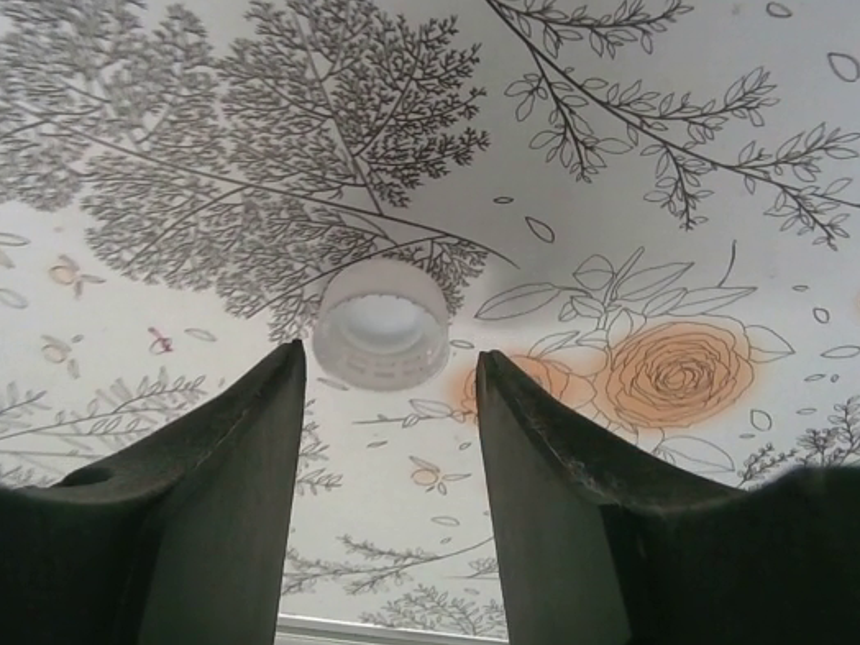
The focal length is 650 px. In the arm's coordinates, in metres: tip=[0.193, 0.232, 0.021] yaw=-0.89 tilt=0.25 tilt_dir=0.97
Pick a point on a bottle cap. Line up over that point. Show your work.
Bottle cap: pixel (383, 320)
Spot straight below the gripper: (392, 334)
Gap right in the picture ≈ -0.002 m
Gap up in the picture ≈ 0.004 m
Picture right, in the arm's axes = (cos(yaw), sin(yaw)) = (cos(-0.89), sin(-0.89)) = (0.629, -0.777)
Picture up, in the arm's axes = (-sin(yaw), cos(yaw)) = (0.777, 0.629)
Move = gap right × picture right + gap up × picture up = -0.002 × (0.629, -0.777) + 0.004 × (0.777, 0.629) = (0.002, 0.004) m
Target = tip + move = (0.193, 0.232) + (0.002, 0.004) = (0.195, 0.236) m
Length of the move = √(0.002² + 0.004²) = 0.004 m
Already lined up (within 0.02 m)? 0.004 < 0.02, so yes
